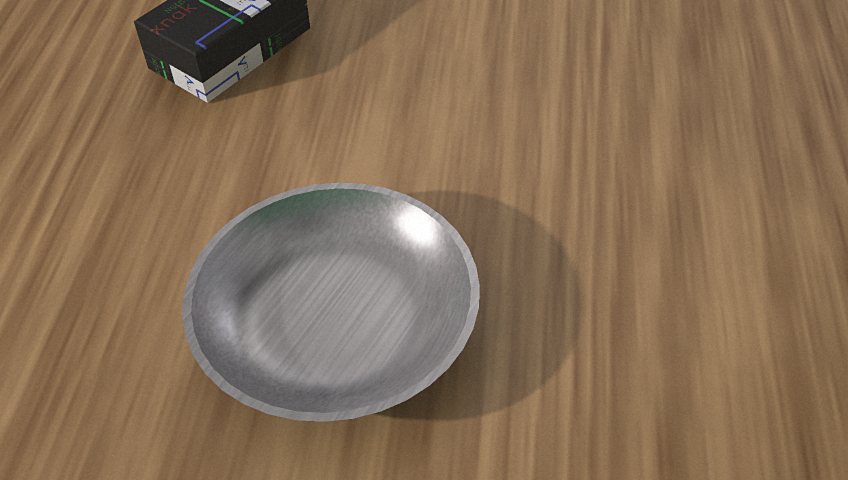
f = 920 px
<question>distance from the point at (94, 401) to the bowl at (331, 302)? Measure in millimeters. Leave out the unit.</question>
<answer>85</answer>
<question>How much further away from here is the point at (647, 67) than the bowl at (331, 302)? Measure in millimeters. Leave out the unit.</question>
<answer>87</answer>
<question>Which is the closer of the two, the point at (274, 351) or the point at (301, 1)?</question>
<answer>point at (274, 351)</answer>
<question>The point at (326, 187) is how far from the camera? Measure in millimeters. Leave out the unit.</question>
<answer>342</answer>
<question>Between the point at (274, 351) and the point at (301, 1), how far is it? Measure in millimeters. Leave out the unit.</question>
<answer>181</answer>
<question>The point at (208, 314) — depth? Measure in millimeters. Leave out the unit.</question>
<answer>312</answer>
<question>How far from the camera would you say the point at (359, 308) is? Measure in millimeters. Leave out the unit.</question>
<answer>323</answer>
